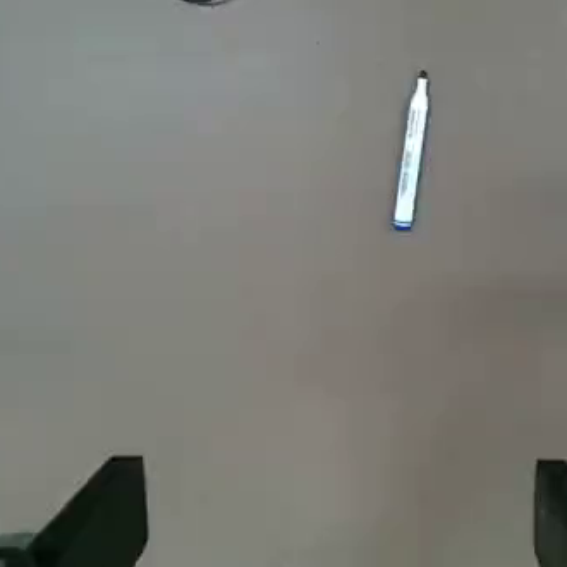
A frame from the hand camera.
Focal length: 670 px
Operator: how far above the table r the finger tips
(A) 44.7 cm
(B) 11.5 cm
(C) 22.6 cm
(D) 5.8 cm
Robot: (A) 44.7 cm
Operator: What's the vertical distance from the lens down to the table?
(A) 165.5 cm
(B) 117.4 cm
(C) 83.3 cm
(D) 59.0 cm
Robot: (D) 59.0 cm
